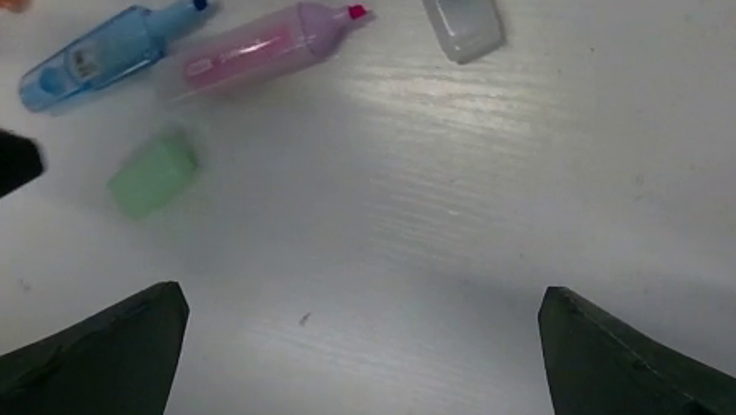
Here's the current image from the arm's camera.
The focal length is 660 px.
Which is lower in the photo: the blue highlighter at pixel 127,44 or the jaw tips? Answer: The jaw tips are lower in the photo.
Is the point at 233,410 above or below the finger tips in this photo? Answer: The point at 233,410 appears below the finger tips in the photo.
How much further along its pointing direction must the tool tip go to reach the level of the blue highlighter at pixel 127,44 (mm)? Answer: Something like 168 mm.
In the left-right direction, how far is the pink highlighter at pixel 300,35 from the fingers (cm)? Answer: It comes to 2.9 cm left.
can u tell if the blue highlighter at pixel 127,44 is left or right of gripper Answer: Confirmed: left.
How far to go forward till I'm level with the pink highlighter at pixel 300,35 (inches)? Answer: Around 5.8 in forward.
